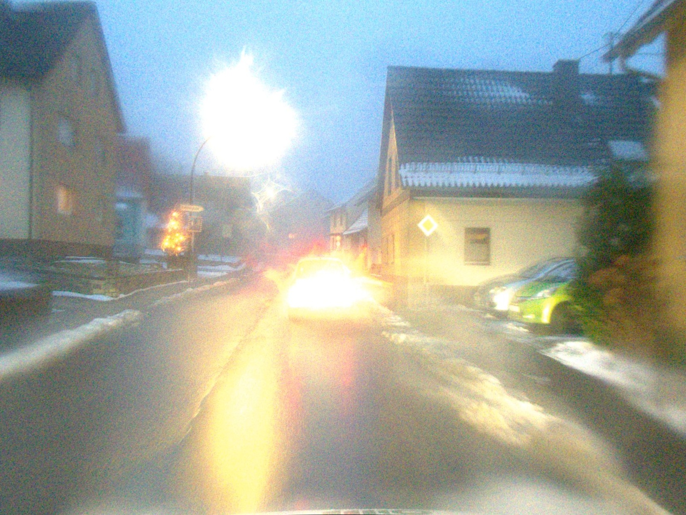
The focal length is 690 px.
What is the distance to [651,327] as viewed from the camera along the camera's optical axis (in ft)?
29.1

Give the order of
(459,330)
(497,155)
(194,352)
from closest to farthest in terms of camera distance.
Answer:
(194,352) < (459,330) < (497,155)

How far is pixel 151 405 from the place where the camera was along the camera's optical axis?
711 cm

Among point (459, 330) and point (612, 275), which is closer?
point (612, 275)

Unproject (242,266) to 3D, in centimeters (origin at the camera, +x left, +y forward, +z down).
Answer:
(820, 5675, 73)

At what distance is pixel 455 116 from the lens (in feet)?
69.1

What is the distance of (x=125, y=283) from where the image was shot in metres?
23.7

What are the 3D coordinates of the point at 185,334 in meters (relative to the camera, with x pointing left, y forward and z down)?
(2.97, 13.06, 1.39)

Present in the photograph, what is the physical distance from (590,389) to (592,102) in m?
15.5

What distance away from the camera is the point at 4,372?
28.5 feet

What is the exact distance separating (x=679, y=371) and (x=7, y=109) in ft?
81.5

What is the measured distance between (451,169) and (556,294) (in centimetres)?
645

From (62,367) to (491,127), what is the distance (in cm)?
1474

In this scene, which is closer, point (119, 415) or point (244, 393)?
point (119, 415)

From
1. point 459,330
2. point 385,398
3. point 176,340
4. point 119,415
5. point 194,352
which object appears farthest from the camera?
point 459,330

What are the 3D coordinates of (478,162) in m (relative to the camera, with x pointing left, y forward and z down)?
(-3.79, 19.28, -2.51)

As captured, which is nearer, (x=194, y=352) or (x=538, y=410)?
(x=538, y=410)

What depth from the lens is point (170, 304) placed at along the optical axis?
69.8 ft

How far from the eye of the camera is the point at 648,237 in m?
9.88

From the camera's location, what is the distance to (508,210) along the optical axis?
1917 centimetres

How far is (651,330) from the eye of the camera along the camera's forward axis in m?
8.89

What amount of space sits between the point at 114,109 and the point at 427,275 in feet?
70.6

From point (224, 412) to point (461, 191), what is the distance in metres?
13.0
